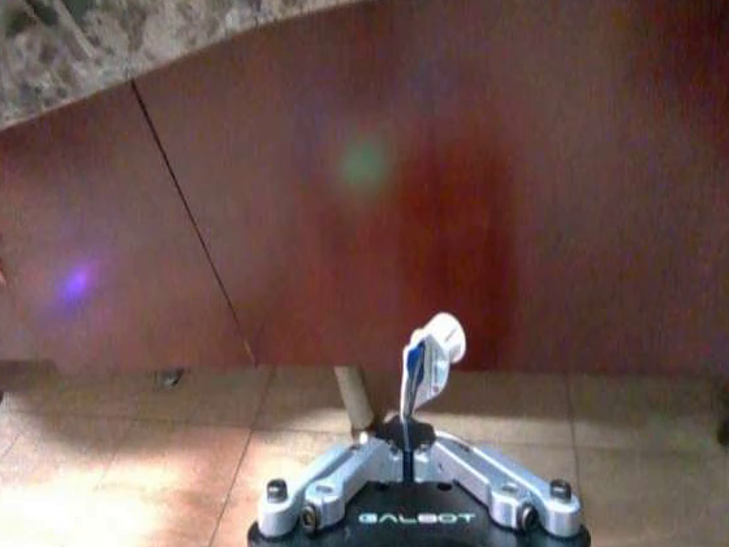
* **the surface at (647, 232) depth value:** 16.4 in.
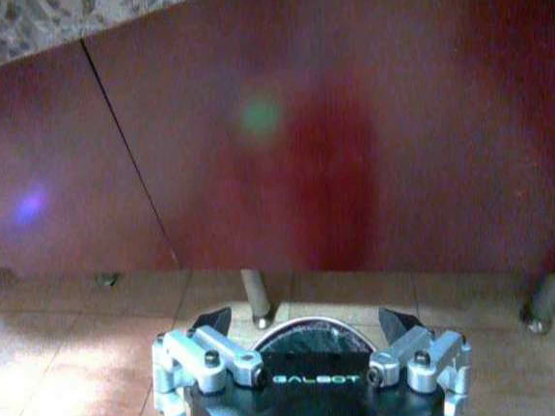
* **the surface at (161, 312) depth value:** 34.1 in.
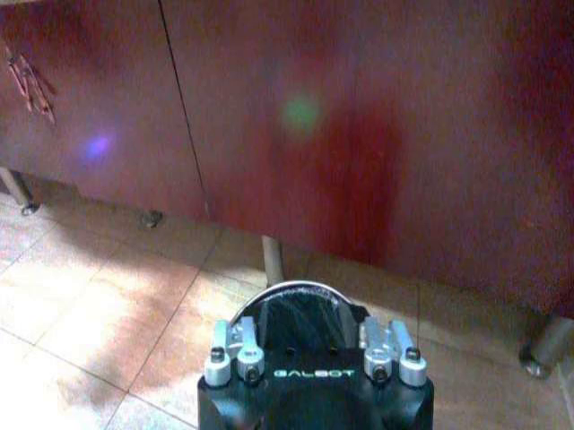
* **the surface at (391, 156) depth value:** 17.7 in.
